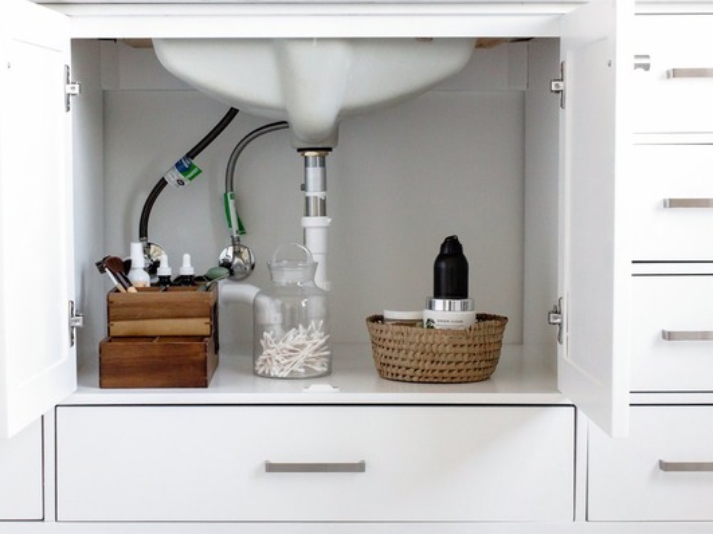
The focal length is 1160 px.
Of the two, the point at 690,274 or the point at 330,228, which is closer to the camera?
the point at 690,274

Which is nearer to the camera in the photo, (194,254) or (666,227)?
(666,227)

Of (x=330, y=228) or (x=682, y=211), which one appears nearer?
(x=682, y=211)

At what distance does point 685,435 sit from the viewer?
1.62 meters

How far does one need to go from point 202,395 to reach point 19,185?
0.40m

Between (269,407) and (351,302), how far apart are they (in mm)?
545

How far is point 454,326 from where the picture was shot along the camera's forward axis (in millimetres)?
1771

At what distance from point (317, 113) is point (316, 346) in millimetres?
358

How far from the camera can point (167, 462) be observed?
5.27 ft

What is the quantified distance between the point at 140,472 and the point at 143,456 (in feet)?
0.08

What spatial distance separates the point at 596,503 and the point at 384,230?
0.69 metres

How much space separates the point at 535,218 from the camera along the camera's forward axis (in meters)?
2.03

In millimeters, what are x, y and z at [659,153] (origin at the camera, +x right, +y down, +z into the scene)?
(410, -154, 1585)

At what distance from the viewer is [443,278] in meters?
1.80

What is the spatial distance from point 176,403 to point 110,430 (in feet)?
0.32

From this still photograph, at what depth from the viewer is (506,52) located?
207cm

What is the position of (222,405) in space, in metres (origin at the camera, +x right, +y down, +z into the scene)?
(-0.19, 0.19, 1.61)

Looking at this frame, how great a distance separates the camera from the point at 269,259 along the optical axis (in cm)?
211

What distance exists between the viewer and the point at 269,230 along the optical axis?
2.11 m

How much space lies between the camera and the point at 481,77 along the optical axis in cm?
207

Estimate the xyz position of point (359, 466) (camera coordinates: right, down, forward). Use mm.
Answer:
(3, 276, 1614)
